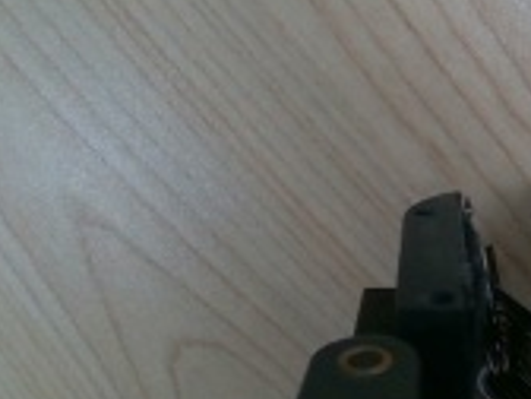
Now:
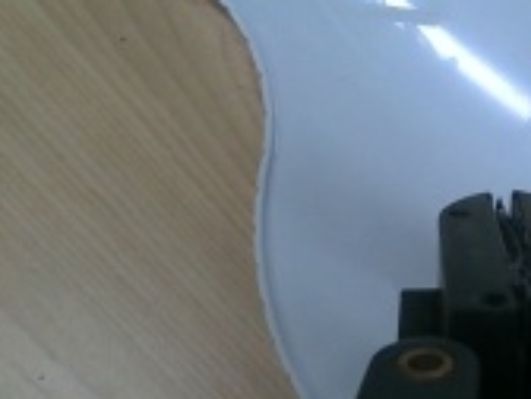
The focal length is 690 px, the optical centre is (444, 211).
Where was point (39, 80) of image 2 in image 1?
out of view
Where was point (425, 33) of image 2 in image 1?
out of view
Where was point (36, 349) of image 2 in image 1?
out of view
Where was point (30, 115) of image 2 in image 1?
out of view
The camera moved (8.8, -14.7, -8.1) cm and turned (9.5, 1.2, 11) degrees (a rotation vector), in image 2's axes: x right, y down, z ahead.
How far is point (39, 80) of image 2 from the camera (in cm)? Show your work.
In image 1: out of view, so can't triangulate
Estimated depth ≈ 20.3 cm
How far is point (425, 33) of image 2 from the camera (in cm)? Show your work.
In image 1: out of view, so can't triangulate
Estimated depth ≈ 18.4 cm
